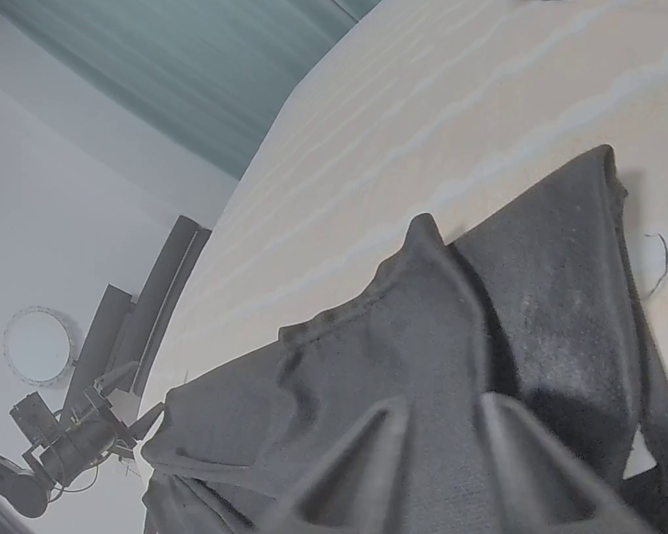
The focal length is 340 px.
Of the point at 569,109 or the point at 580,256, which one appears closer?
the point at 580,256

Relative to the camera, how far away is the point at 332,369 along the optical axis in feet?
0.59

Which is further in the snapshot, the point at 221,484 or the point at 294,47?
the point at 294,47

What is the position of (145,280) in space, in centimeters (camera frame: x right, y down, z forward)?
(-124.6, 10.7, 221.0)

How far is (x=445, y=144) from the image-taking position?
0.20 meters

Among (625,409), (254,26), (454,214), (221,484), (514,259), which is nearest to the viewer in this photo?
(625,409)

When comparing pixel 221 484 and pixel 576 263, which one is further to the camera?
pixel 221 484

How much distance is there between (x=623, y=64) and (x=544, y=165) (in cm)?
6.6

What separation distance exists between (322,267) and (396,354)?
0.14m

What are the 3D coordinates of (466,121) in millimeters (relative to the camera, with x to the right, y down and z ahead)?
(79, -91, 186)

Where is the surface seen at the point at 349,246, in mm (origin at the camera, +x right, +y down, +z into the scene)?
(11, -14, 241)

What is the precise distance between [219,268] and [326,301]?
479 mm

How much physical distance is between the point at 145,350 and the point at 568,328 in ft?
7.60

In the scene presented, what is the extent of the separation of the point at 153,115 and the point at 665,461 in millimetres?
2719

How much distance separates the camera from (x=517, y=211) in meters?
0.10

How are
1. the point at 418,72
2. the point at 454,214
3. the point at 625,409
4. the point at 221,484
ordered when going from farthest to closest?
the point at 418,72 → the point at 221,484 → the point at 454,214 → the point at 625,409

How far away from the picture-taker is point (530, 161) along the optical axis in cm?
13.0

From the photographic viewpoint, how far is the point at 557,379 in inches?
3.21

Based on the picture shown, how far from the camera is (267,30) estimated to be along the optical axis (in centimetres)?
146.2

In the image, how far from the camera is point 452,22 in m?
0.29

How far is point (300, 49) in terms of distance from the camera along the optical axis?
4.971 feet

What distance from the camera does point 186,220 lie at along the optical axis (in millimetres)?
2335

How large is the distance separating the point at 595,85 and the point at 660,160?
2.33 inches
